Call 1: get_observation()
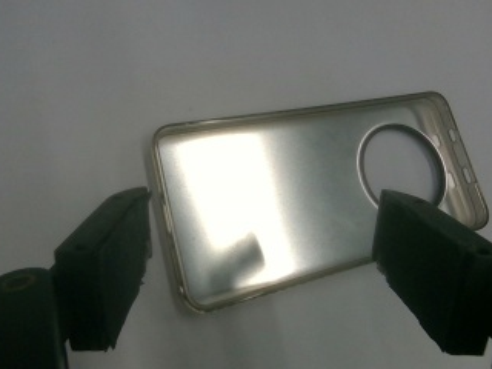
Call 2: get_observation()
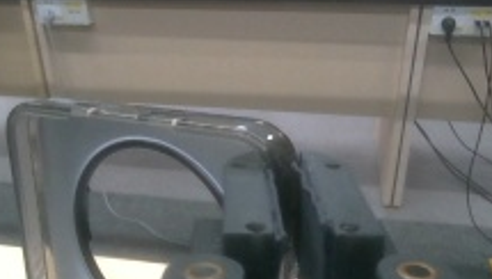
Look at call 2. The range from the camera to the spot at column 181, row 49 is 62.8 inches.
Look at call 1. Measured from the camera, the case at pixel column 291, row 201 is 6.4 inches away.
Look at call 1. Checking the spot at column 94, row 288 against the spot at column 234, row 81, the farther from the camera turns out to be the spot at column 234, row 81.
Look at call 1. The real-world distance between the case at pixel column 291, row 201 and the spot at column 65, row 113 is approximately 4.3 inches.
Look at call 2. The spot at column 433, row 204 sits 67.5 inches from the camera.
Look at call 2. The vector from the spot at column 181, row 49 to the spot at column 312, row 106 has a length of 18.0 inches.
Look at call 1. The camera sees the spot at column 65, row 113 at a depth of 5.5 inches.
